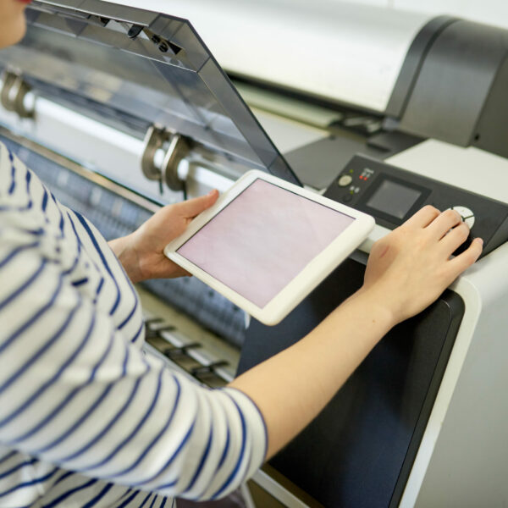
> In the real world, how wide is the tablet at (267, 243) in cm? Tell me briefly.
Looks like 16.0 cm.
> For this image, determine the depth of the control panel display screen at (394, 199). In cm, please. Tell me briefly.
Roughly 99.3 cm.
